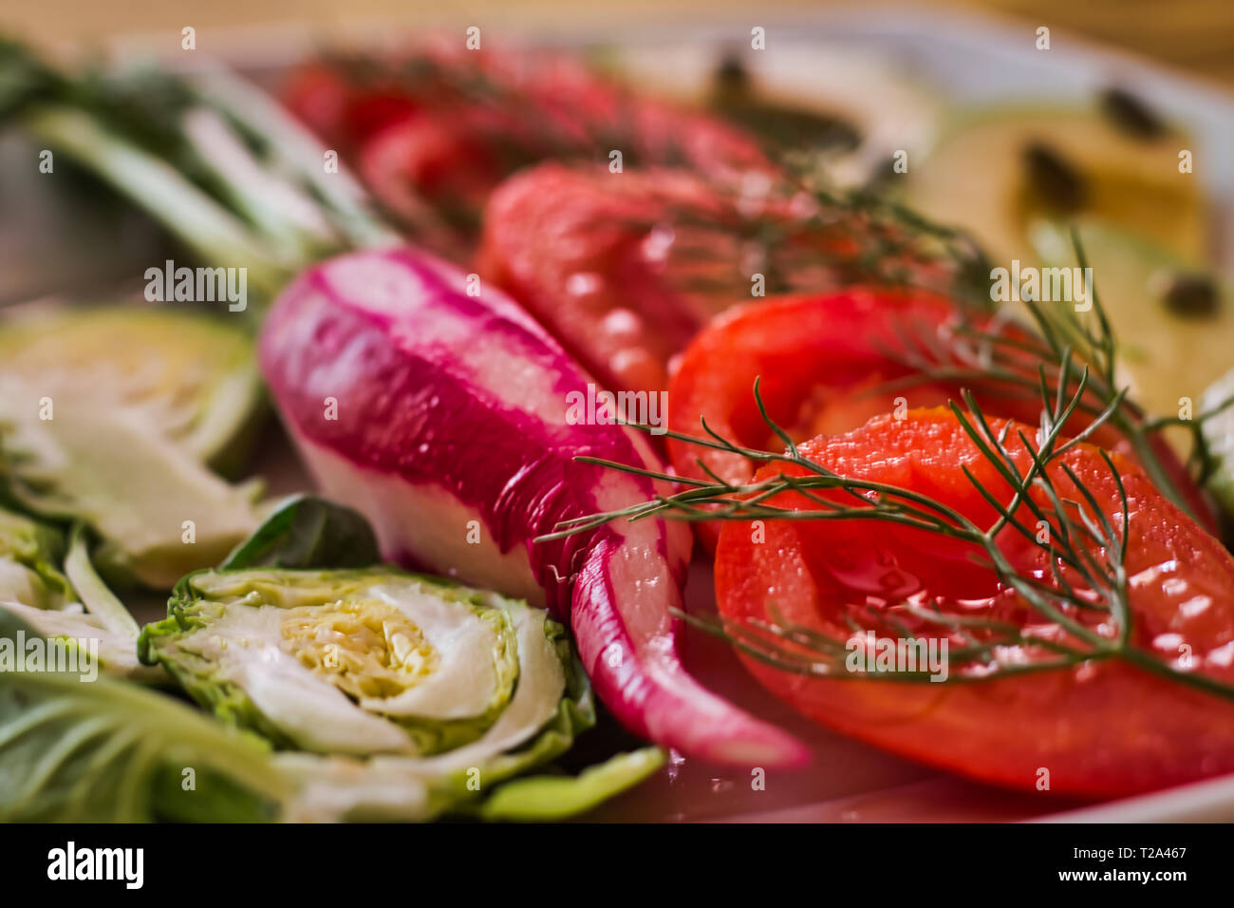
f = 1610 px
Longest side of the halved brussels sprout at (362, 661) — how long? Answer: 0.034m.
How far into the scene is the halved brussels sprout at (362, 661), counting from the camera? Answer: 0.129m.
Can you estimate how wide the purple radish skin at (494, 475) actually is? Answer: 0.023m.
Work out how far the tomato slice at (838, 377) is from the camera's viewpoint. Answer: 0.154m.
